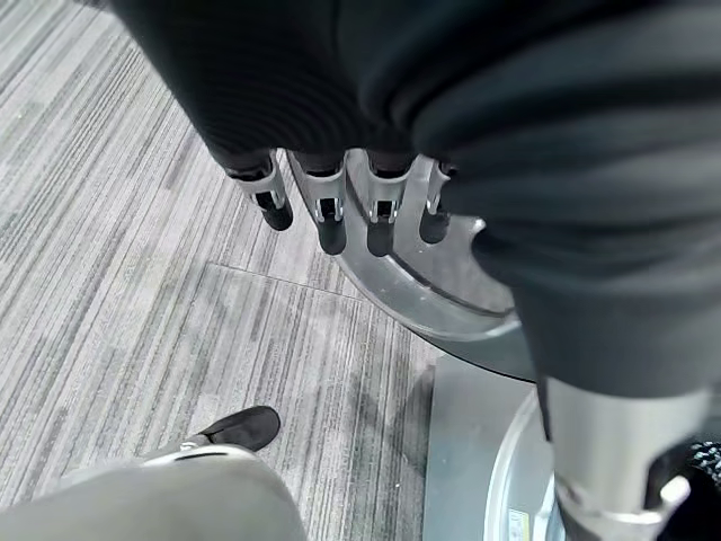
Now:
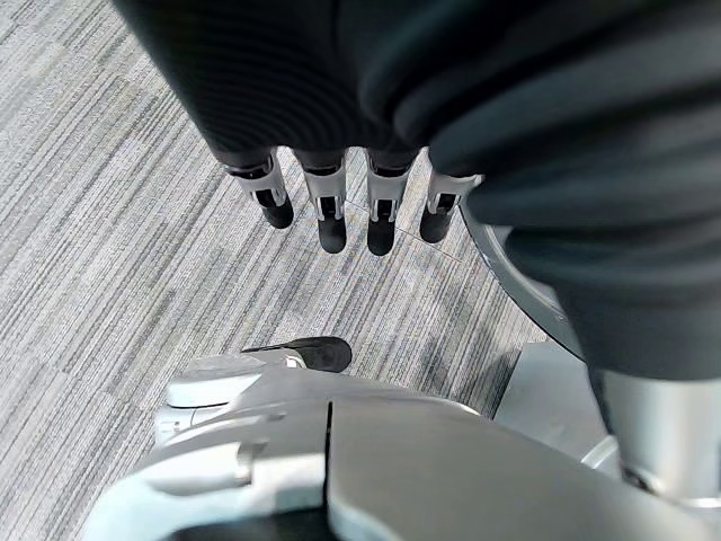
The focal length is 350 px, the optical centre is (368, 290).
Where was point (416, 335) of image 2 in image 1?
[339, 379]
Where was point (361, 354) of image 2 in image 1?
[289, 415]
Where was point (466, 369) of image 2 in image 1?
[394, 397]
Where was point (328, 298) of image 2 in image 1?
[243, 368]
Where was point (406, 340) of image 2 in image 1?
[331, 388]
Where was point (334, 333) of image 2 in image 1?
[256, 402]
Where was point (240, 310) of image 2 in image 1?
[148, 408]
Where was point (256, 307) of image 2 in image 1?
[166, 400]
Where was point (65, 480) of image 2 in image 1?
out of view
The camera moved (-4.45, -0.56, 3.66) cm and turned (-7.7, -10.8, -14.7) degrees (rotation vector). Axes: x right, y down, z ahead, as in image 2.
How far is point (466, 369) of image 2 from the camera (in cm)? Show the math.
Same point in image 1: (394, 397)
Lens distortion: small
With the camera's turn undone = (394, 397) rotated by (7.7, 10.8, 14.7) degrees = (437, 361)
Disparity in x = 437 - 466 = -29 px
Pixels from centre = 437 - 368 = 69 px
Depth = (focal length * move right - pixels from centre * move ahead) / disparity = (350 * (-4.45) - 69 * 3.66) / (-29) = (-1557.5 - 252.54) / (-29) = -1810.04 / (-29) = 62.4 cm
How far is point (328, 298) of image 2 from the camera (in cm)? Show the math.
Same point in image 1: (243, 368)
Lens distortion: small
With the camera's turn undone = (243, 368) rotated by (7.7, 10.8, 14.7) degrees = (306, 294)
Disparity in x = 306 - 328 = -22 px
Pixels from centre = 306 - 368 = -62 px
Depth = (focal length * move right - pixels from centre * move ahead) / disparity = (350 * (-4.45) - (-62) * 3.66) / (-22) = (-1557.5 - (-226.92)) / (-22) = -1330.58 / (-22) = 60.5 cm
